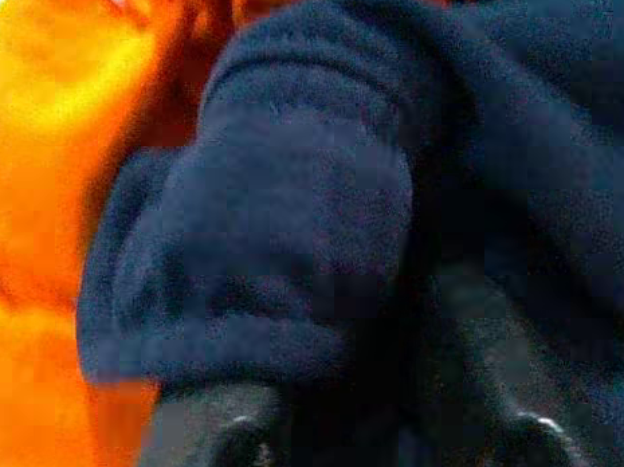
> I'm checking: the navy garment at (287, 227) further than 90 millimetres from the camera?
Nope
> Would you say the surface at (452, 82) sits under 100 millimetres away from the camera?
Yep
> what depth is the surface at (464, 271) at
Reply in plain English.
The surface at (464, 271) sits about 80 millimetres away.
